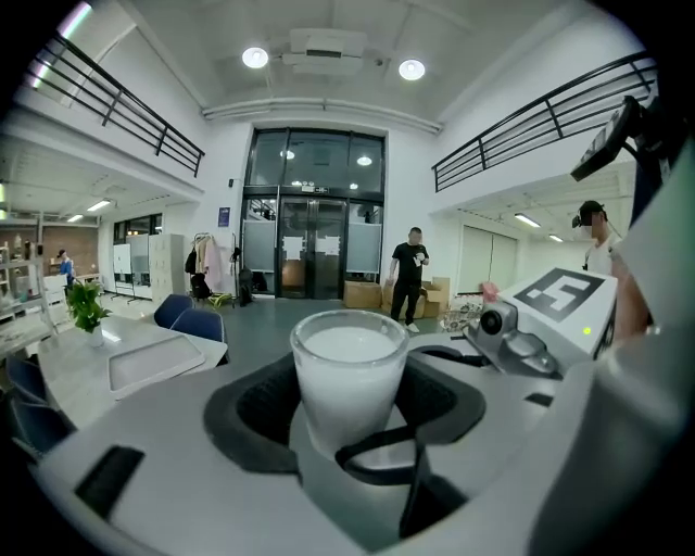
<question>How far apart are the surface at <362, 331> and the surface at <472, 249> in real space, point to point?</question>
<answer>574 cm</answer>
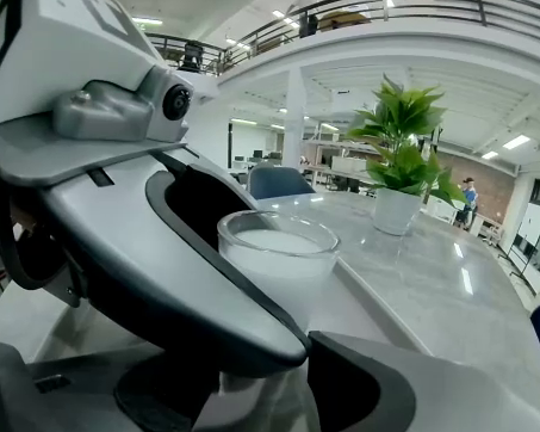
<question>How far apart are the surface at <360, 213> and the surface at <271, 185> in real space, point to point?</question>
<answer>35 cm</answer>
